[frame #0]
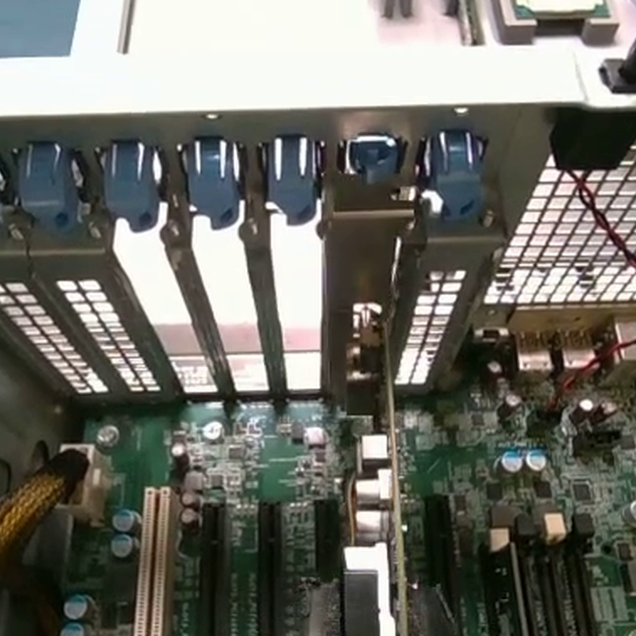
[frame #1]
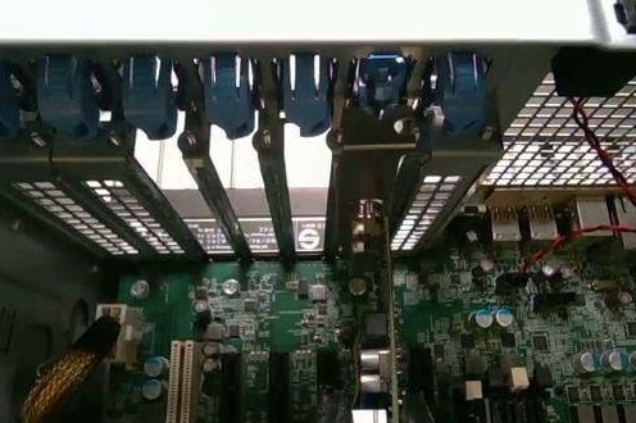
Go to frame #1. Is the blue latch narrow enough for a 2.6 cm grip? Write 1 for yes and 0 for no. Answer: 1
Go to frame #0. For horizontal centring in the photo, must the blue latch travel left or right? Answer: right
